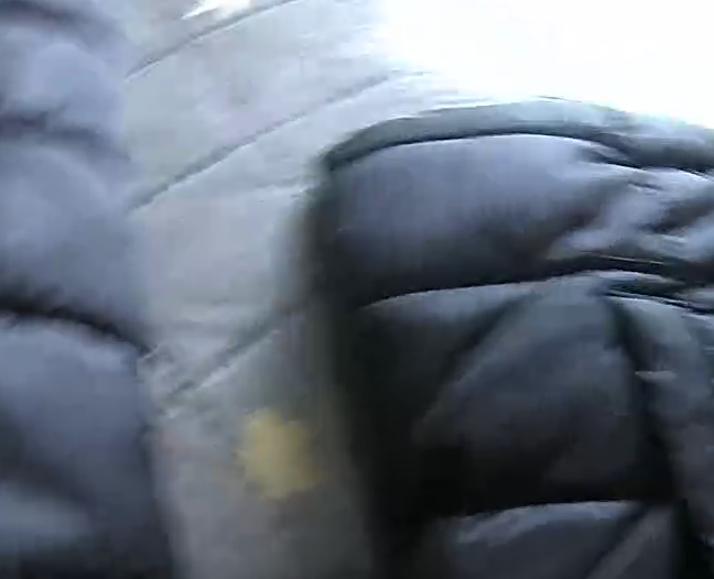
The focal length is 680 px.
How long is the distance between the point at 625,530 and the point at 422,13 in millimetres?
166

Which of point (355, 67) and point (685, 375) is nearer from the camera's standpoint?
point (685, 375)

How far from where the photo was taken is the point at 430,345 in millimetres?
113

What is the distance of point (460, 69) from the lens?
0.188m

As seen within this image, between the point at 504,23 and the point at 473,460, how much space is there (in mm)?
152

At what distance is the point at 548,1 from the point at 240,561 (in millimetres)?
192

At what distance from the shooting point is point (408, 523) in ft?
0.347

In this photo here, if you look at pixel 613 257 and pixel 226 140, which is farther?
pixel 226 140

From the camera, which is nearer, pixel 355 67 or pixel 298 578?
pixel 298 578

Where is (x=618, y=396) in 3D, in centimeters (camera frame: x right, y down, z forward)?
(4.1, 1.7, 10.2)

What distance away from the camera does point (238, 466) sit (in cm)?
12.4

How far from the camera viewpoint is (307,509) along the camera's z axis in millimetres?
120

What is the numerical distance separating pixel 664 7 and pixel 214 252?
18.1cm

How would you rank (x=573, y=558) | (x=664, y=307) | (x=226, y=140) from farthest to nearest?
(x=226, y=140)
(x=664, y=307)
(x=573, y=558)

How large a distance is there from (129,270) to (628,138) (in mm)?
111

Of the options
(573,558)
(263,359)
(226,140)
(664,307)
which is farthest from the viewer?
(226,140)

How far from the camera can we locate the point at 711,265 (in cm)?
11.8

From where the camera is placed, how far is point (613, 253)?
120 mm

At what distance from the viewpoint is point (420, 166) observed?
0.136 metres

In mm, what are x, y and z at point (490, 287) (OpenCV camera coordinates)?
(23, 0, 118)

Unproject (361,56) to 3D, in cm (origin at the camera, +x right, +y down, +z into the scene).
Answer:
(-0.2, -6.6, 18.8)

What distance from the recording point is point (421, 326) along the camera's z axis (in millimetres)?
115
